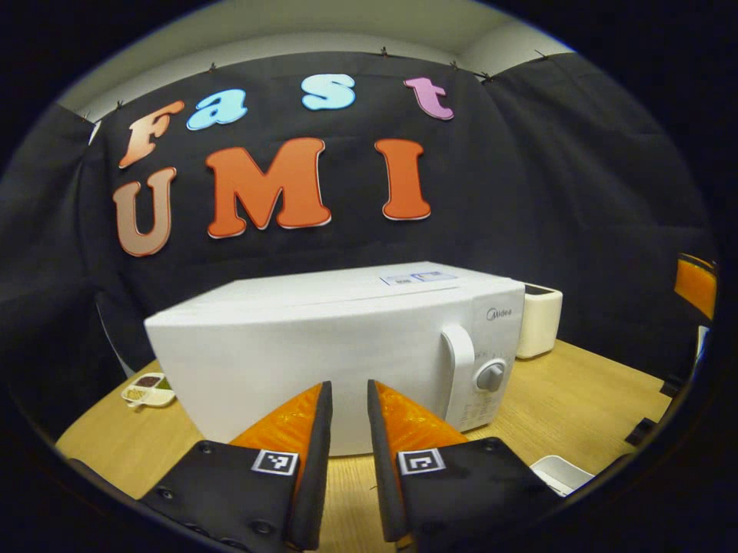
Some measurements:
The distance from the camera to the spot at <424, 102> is 0.71 metres.
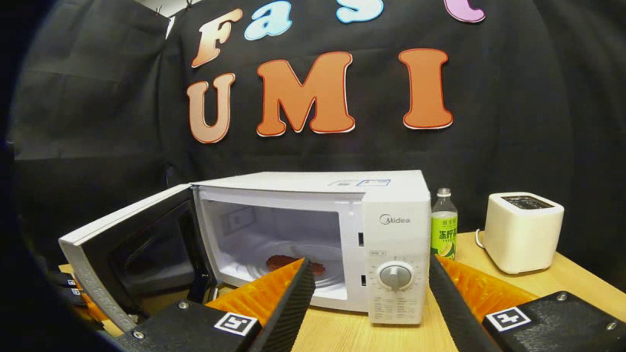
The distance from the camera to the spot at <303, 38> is 0.74 metres.
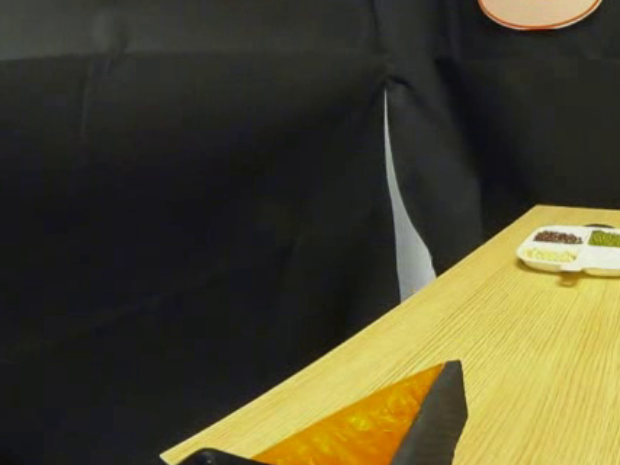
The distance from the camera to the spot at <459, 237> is 1.07 metres.
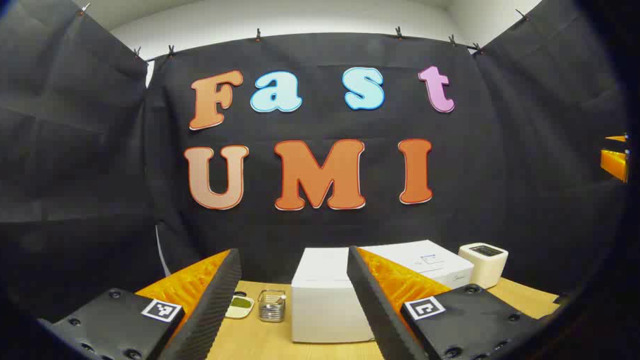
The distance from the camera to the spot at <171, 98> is 0.89 metres.
